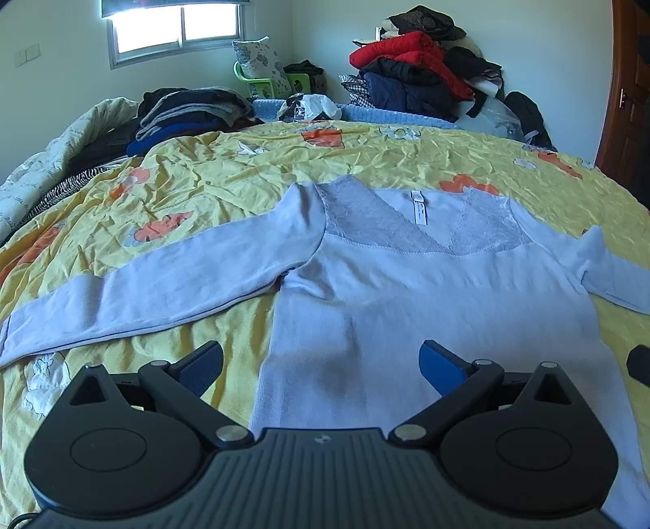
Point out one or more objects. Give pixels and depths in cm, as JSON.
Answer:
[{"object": "yellow bed sheet", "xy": [202, 179], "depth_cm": 43.0}]

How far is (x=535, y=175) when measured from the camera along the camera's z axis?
1.553 ft

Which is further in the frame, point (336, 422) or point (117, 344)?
point (117, 344)

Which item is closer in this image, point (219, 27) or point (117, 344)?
point (117, 344)

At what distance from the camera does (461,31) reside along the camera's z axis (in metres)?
1.284

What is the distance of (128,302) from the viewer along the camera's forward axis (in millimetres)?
235

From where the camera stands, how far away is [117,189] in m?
0.418

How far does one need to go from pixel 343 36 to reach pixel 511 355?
8.655ft

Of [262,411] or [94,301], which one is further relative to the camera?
[94,301]

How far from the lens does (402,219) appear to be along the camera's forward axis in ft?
1.064

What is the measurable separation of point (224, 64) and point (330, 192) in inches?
87.05

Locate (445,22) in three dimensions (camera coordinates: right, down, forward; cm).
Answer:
(68.6, -136.5, 114.7)

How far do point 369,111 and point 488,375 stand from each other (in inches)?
34.00

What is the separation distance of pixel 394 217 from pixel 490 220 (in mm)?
122

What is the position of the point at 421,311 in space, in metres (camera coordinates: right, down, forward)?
(0.077, 0.031, 0.225)

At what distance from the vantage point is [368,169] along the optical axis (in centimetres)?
43.2

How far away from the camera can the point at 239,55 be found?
5.440 feet

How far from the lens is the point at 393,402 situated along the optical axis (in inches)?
6.66
